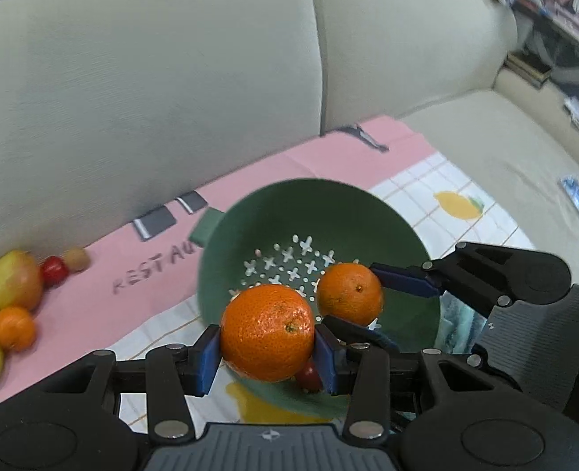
Say the depth of the surface at column 109, row 13. Measure in metres.
0.223 m
Who's farther from the camera here, the surface at column 533, row 281 or the surface at column 399, row 95?
the surface at column 399, row 95
Let me know whether the surface at column 251, row 197 is farther from the camera than 0.4 m. Answer yes or no.
no
Measure how far the surface at column 109, row 13 and the surface at column 533, row 281 are from each other. Measure in metres.
0.379 m
How far is the surface at column 492, row 344 to the surface at column 399, row 95 in metres?
0.502 m
